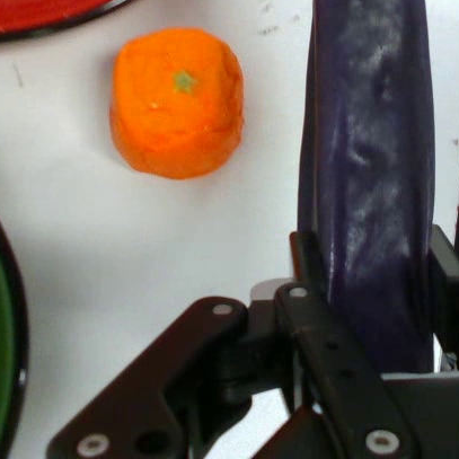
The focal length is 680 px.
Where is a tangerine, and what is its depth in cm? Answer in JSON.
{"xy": [176, 102], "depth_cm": 26.1}
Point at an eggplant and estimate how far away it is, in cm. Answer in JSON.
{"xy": [370, 167], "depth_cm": 18.2}
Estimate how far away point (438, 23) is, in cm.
33.2
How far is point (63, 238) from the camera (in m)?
0.29
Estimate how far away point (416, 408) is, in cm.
11.1
